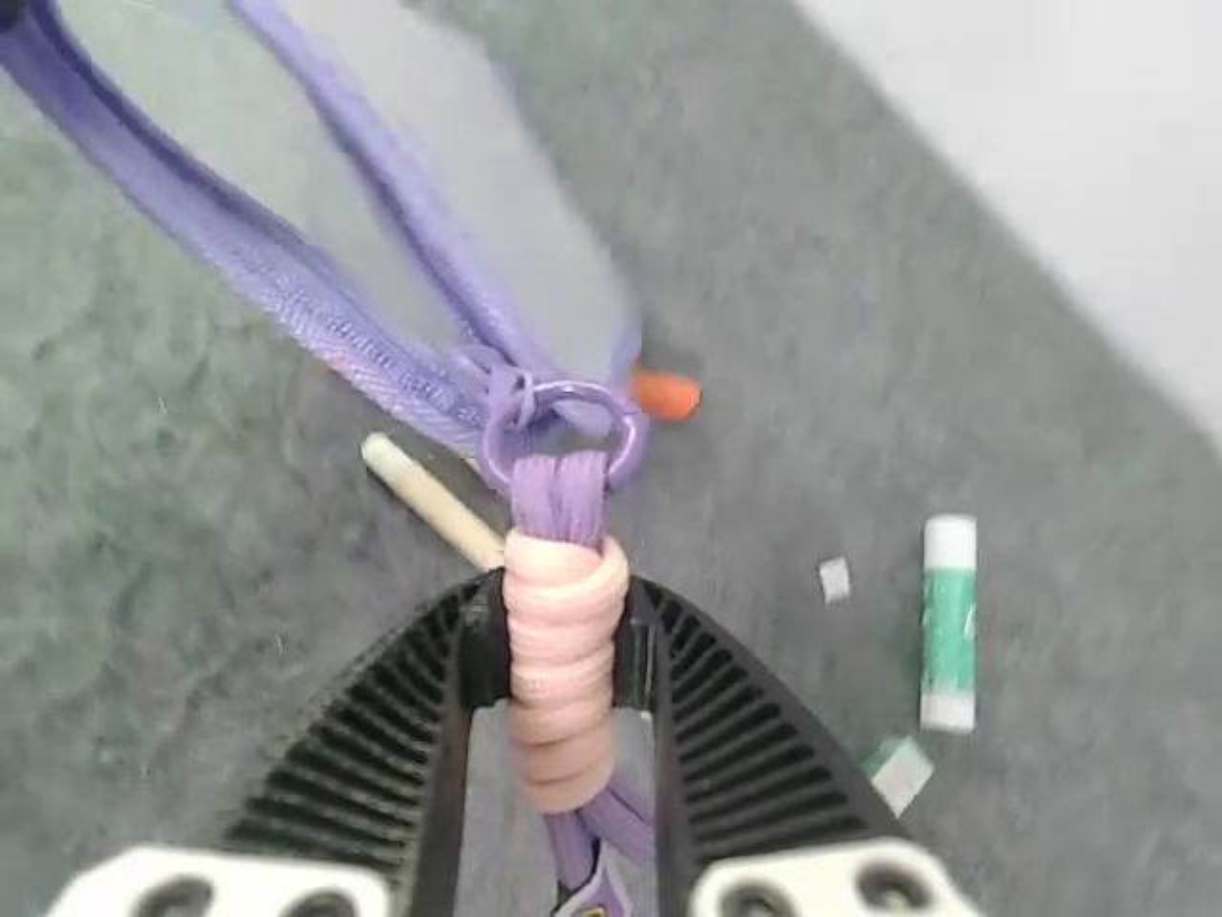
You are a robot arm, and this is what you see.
<question>i need the depth for the green glue stick at (948,621)
(in inches)</question>
<answer>13.4 inches.</answer>
<question>how long is the green glue stick at (948,621)
(in inches)</question>
<answer>3.3 inches.</answer>
